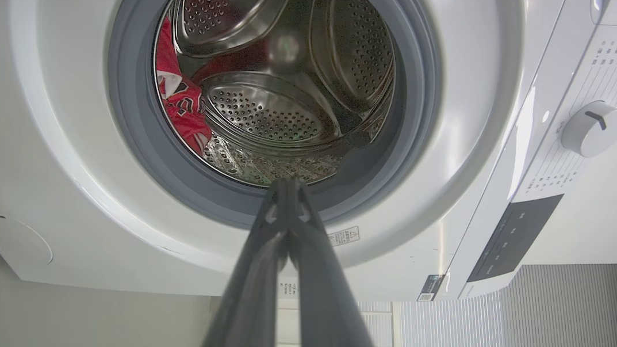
[request] Is the clothes at 180,108 more remote from the camera than point 89,318?
[reply] No.
[request] is the camera less than 3000 mm away from point 177,319
[reply] Yes.
[request] For this image, is point 451,209 less than 170 mm away from the camera?
[reply] No.
[request] For this image, determine the depth of point 304,91. In millimeters, please.
[reply] About 699 mm.
[request] Give me the depth of point 337,44. In millimeters, please.
[reply] About 626 mm.
